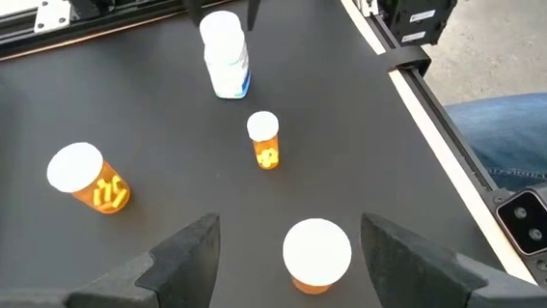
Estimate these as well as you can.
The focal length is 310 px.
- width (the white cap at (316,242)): 4 cm
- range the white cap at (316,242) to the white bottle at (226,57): 21 cm
